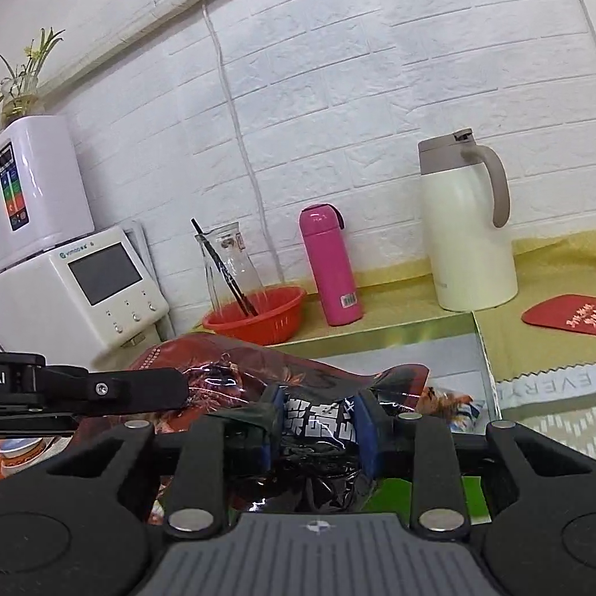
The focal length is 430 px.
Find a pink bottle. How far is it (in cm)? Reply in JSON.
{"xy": [319, 222], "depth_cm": 68.2}
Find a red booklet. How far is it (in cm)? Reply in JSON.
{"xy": [592, 315], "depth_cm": 45.5}
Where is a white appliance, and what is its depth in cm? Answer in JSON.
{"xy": [83, 303], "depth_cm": 70.8}
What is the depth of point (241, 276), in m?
0.717
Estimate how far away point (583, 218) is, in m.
0.626
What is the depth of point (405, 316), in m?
0.672
